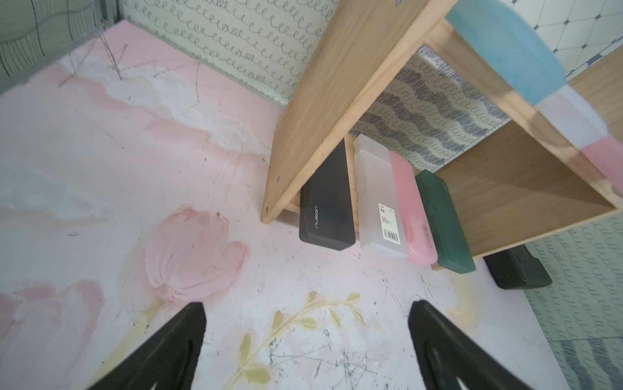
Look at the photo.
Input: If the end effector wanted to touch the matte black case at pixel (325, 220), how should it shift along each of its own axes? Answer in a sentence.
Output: You'd move 2.2 centimetres right, 6.2 centimetres down and 15.9 centimetres forward.
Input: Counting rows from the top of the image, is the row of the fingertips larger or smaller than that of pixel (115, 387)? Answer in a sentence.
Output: The row number is smaller for the fingertips.
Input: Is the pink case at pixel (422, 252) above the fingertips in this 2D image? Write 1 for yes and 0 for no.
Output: 1.
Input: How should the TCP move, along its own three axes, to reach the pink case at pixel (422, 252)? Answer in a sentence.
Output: The hand-frame displacement from the fingertips to the pink case at pixel (422, 252) is 18.2 centimetres right, 14.9 centimetres down and 20.2 centimetres forward.
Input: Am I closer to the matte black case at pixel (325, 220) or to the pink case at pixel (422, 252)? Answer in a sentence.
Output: The matte black case is nearest.
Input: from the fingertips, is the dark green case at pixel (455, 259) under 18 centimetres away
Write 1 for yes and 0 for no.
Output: 0
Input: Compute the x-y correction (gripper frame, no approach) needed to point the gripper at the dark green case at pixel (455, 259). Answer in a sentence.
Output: Aligning the claw with the dark green case at pixel (455, 259) in the gripper frame takes 25.3 centimetres right and 17.9 centimetres down.
